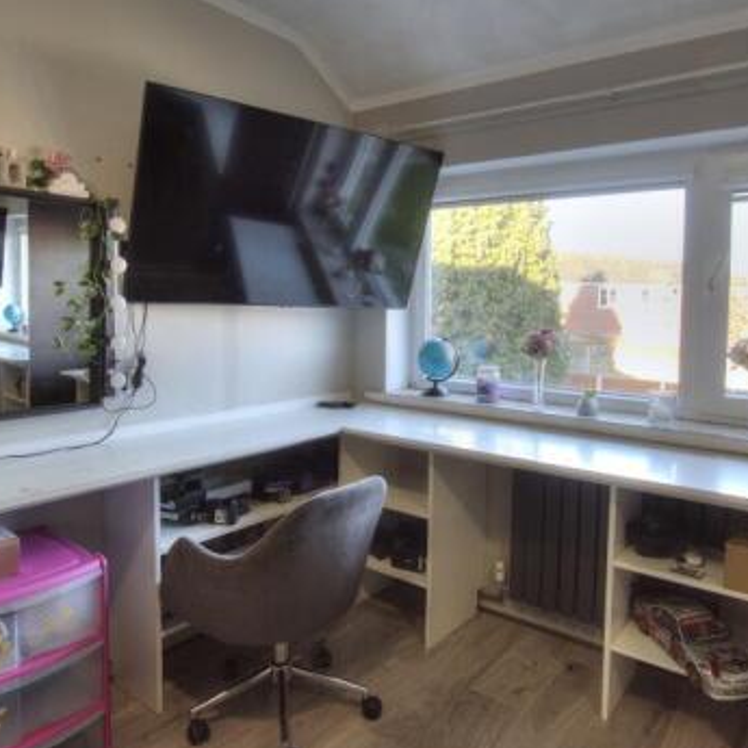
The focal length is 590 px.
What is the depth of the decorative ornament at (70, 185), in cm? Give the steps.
Edges: (45, 186), (90, 194)
Real span ~ 14.0 cm
Span in the image = sqrt((90 - 45)**2 + (194 - 186)**2) = 46 px
Depth = focal length * real span / span in the image = 590 * 14.0 / 46 = 179.6 cm
